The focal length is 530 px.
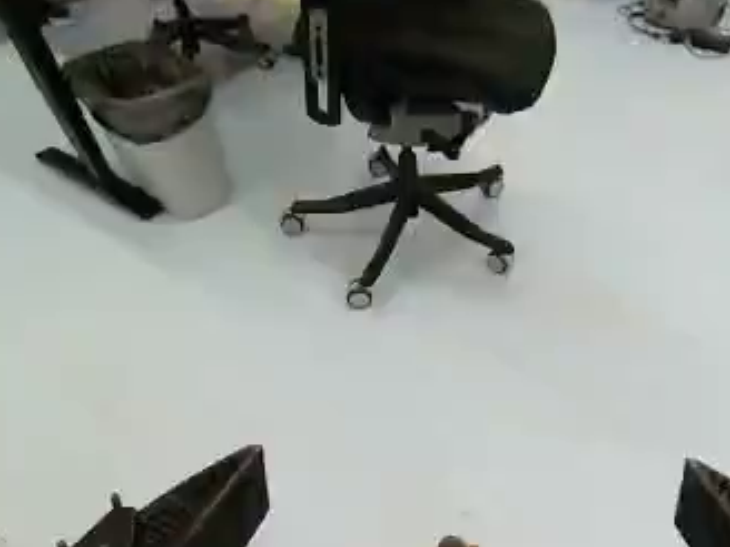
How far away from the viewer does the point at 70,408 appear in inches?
50.66

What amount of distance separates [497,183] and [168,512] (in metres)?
1.662

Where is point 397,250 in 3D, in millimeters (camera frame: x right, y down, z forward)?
(96, -63, 1575)

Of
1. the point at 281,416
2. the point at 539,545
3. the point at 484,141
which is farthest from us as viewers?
the point at 484,141

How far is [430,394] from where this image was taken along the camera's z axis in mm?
1175

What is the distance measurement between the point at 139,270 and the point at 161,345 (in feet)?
1.040

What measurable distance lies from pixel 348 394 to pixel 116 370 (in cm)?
55.4

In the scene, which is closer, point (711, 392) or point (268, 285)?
point (711, 392)

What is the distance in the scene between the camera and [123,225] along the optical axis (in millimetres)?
1801

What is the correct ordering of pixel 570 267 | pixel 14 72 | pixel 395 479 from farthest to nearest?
pixel 14 72
pixel 570 267
pixel 395 479

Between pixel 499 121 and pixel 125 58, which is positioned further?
pixel 499 121

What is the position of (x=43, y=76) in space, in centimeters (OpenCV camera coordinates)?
(-75.3, -45.7, 151.8)

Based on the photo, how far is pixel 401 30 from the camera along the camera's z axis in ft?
3.623

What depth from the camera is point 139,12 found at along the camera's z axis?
3315 mm

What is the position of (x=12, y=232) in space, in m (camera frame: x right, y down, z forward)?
(-1.031, -0.105, 1.840)

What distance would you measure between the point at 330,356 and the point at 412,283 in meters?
0.316

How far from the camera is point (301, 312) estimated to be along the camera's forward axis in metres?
1.424

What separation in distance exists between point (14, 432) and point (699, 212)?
1.887m

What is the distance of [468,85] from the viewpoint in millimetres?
1122

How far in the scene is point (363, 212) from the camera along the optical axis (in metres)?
1.733

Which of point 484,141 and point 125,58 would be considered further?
point 484,141

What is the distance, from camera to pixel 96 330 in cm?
146.9

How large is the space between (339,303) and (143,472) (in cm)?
58.4
